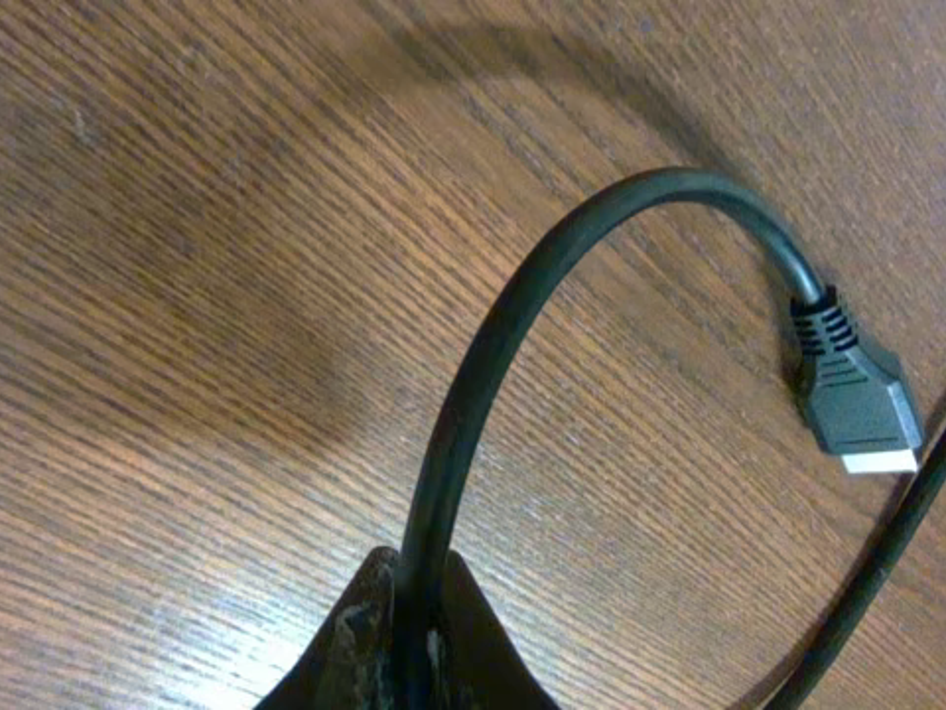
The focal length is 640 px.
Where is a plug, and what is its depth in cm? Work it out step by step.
Location: (856, 401)
Endpoints: (800, 407), (901, 367)
Span in the image = sqrt((901 - 800)^2 + (407 - 367)^2) = 109 px
Real span ≈ 2.4 cm
Distance = focal length * real span / span in the image = 640 * 2.4 / 109 = 14.1 cm
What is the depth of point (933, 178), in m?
0.15
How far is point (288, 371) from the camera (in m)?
0.10
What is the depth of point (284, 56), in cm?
9.4
